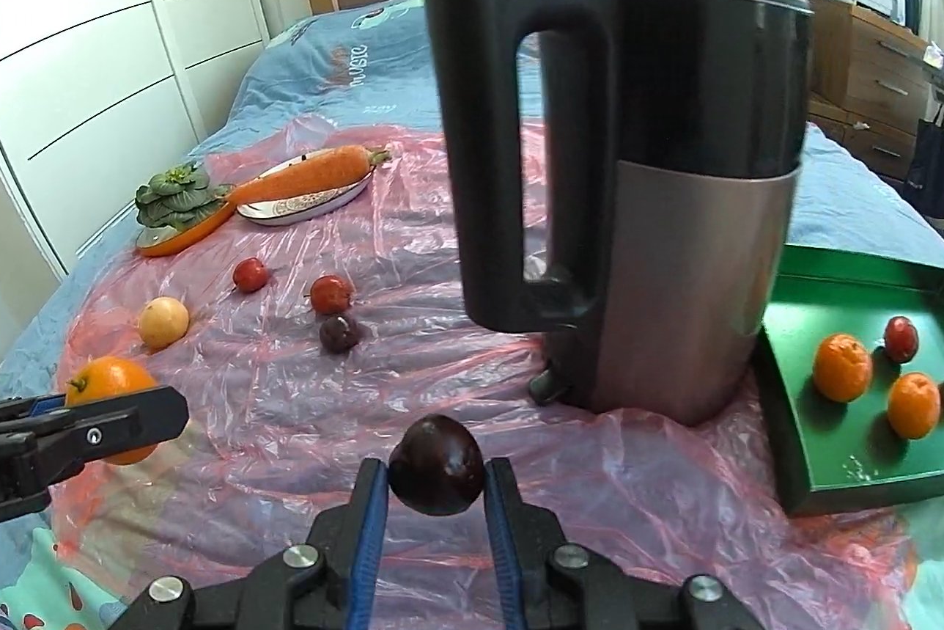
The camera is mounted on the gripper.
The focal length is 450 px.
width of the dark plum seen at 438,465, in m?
The span of the dark plum seen at 438,465 from edge to edge is 0.025 meters.
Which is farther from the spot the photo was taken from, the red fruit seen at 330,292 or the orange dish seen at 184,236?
Comparing how far the red fruit seen at 330,292 and the orange dish seen at 184,236 are from the camera, the farther is the orange dish.
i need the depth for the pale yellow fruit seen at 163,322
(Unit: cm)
The pale yellow fruit seen at 163,322 has a depth from the camera of 36.8 centimeters.
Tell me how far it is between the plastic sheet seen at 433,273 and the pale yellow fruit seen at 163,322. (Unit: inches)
Measured in 3D, the distance from the plastic sheet seen at 433,273 to the pale yellow fruit seen at 163,322 is 10.0 inches.
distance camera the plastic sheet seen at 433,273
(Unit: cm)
The camera sees the plastic sheet seen at 433,273 at a depth of 35.5 centimeters.
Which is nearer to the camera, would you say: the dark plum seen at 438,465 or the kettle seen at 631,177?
The nearer to the camera, of the dark plum seen at 438,465 and the kettle seen at 631,177, is the dark plum.
